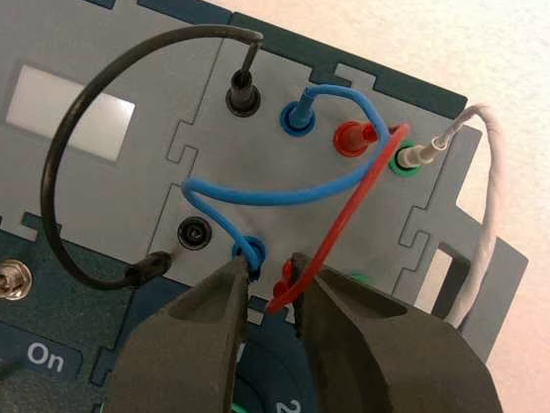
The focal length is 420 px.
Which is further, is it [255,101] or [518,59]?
[518,59]

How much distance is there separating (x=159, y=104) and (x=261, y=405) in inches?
5.15

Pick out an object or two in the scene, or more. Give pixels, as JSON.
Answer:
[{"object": "blue wire", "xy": [265, 195]}, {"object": "red wire", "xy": [354, 198]}, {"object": "white wire", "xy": [490, 206]}, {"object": "blue plug", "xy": [250, 251]}, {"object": "black wire", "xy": [52, 155]}]

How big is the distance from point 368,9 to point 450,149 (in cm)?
12.3

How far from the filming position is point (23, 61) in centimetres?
16.2

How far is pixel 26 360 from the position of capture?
171 millimetres

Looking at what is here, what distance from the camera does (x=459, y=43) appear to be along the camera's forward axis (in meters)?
0.26

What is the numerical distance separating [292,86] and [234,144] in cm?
3.2

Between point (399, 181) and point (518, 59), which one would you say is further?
point (518, 59)

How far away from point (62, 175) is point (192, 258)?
63 millimetres

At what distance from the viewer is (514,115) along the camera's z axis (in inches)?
10.26

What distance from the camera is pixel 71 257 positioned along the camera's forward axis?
0.17 metres

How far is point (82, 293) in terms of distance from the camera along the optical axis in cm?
17.0

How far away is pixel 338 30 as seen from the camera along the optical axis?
0.25 meters

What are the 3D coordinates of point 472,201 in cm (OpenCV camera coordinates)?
(12.0, -0.3, 26.4)

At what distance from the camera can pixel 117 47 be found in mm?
164

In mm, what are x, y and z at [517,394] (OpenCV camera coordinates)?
(152, 118, 275)
